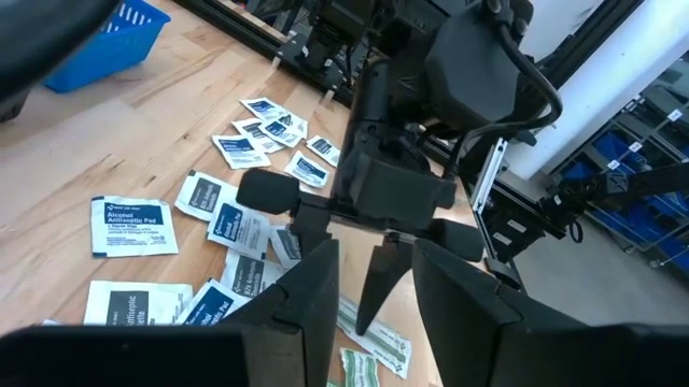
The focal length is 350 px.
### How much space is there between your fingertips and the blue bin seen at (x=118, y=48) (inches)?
roughly 13.6 inches

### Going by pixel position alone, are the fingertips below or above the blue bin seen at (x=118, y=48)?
below

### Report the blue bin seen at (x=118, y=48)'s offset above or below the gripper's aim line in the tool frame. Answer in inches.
up: 3.0 inches

